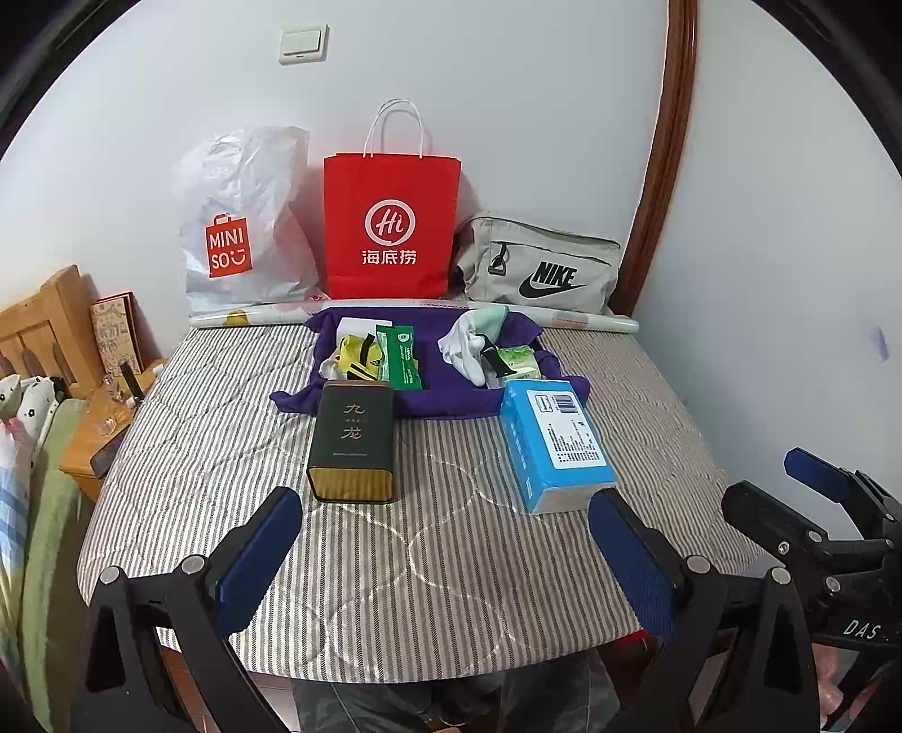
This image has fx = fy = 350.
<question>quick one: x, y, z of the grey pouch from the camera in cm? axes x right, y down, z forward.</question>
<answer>(18.0, -22.7, 60.7)</answer>
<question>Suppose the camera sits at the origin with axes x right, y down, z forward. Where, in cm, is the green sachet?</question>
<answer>(-6.0, -4.9, 45.8)</answer>
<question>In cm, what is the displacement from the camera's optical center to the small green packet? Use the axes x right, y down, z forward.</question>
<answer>(10.9, -4.4, 48.7)</answer>
